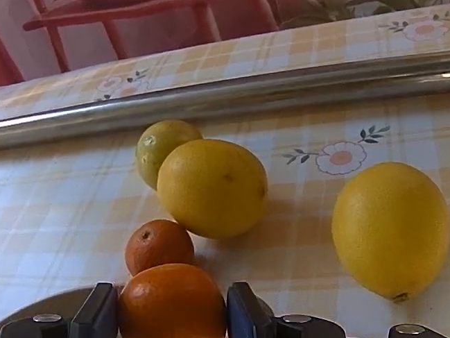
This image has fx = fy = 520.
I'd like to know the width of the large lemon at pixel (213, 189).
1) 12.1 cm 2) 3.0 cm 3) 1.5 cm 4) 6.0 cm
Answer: 4
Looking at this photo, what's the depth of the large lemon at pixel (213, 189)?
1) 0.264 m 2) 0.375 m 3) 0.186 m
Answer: 1
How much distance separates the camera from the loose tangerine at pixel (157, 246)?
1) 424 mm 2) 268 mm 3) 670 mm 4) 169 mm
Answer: 2
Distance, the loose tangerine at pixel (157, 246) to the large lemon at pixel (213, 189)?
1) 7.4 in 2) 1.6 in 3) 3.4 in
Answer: 2
